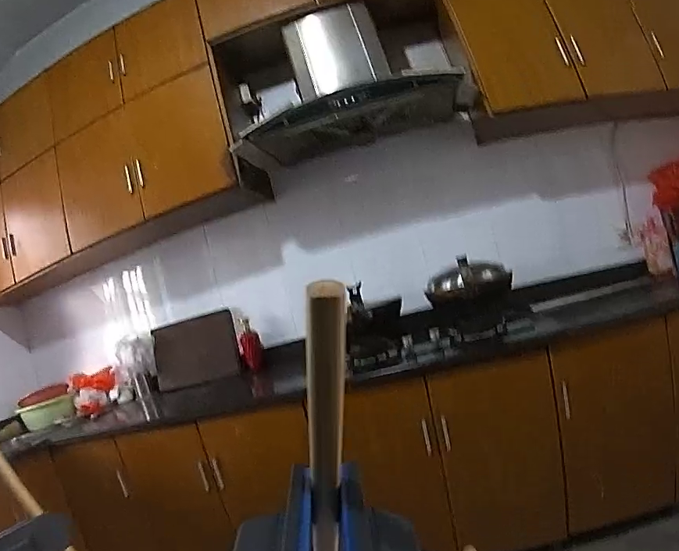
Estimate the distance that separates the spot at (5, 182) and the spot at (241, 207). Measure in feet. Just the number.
4.0
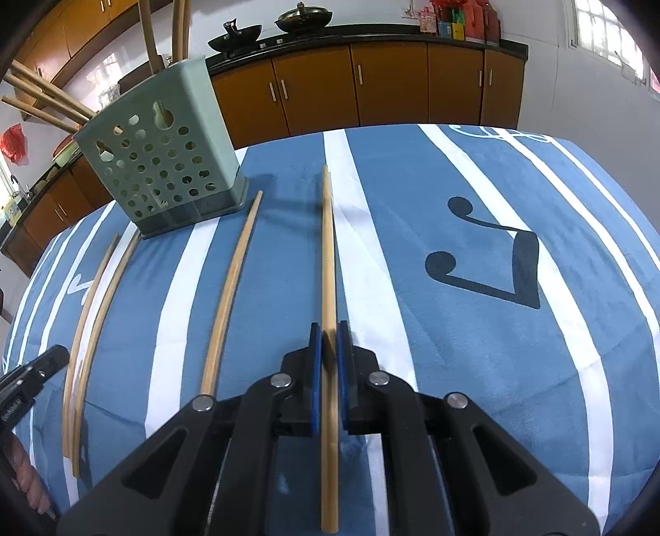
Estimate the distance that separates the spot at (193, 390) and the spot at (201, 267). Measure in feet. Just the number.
0.3
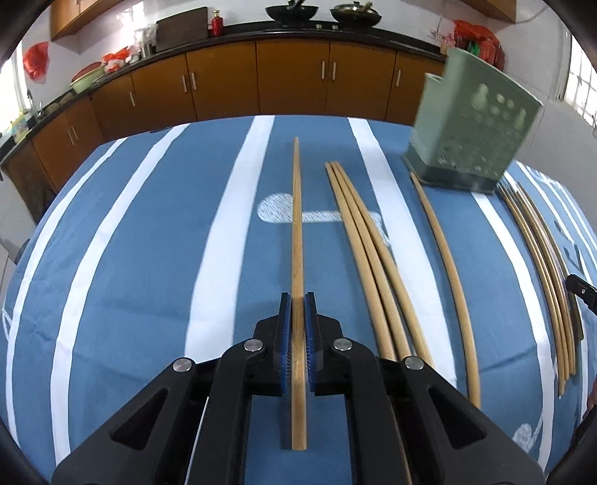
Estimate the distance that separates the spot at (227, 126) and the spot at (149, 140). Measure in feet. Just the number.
0.4
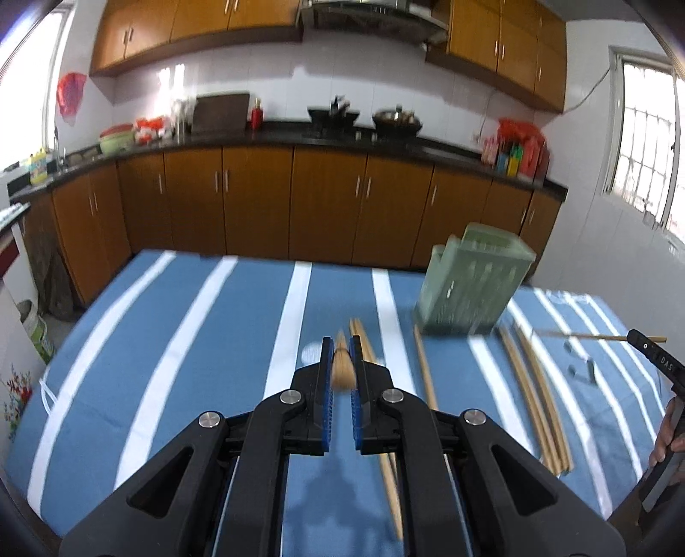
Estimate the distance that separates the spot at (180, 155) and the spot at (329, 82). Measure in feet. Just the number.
3.5
